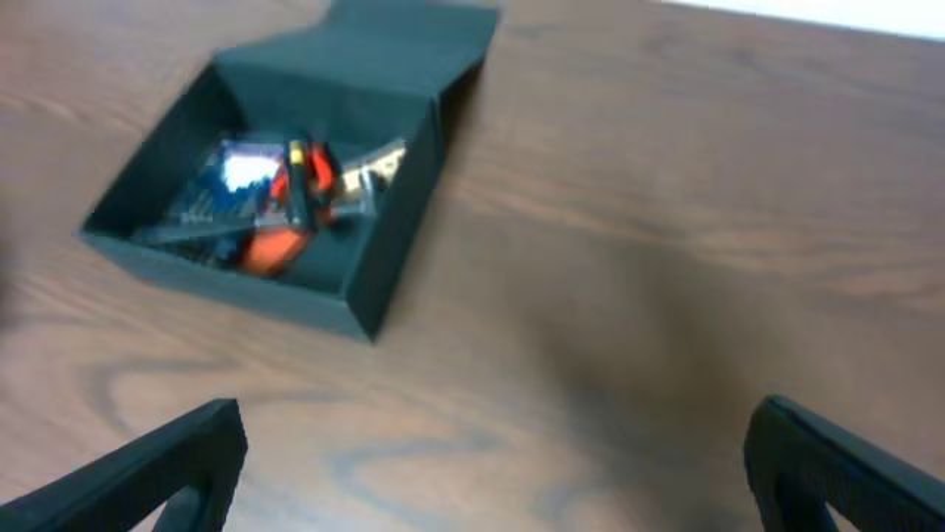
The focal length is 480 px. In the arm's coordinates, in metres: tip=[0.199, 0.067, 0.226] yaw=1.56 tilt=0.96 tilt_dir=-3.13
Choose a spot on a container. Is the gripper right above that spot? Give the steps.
Container: pixel (394, 235)
Where the gripper would land: (480, 510)
Error right in the image ≈ -0.061 m
Error up in the image ≈ 0.176 m
Image right, in the arm's axes = (cos(yaw), sin(yaw)) = (cos(1.56), sin(1.56)) = (0.011, 1.000)
Image up, in the arm's axes = (-sin(yaw), cos(yaw)) = (-1.000, 0.011)
Move = error right × image right + error up × image up = -0.061 × (0.011, 1.000) + 0.176 × (-1.000, 0.011) = (-0.177, -0.059) m
Target = tip + move = (0.199, 0.067) + (-0.177, -0.059) = (0.022, 0.008) m
Distance to move = √((-0.177)² + (-0.059)²) = 0.187 m
Lined up (within 0.02 m)? 0.187 ≥ 0.02, so no
